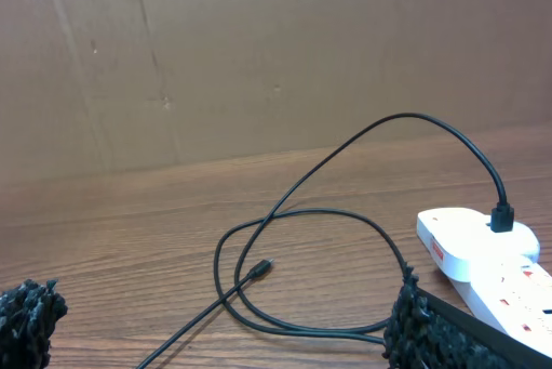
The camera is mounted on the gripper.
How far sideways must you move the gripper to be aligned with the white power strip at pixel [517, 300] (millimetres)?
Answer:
Right 214 mm.
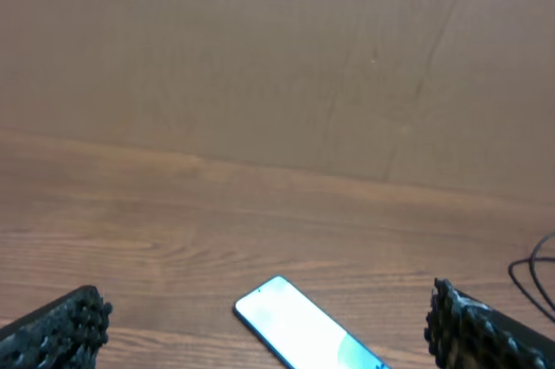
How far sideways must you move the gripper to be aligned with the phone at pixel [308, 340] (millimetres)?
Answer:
Right 38 mm.
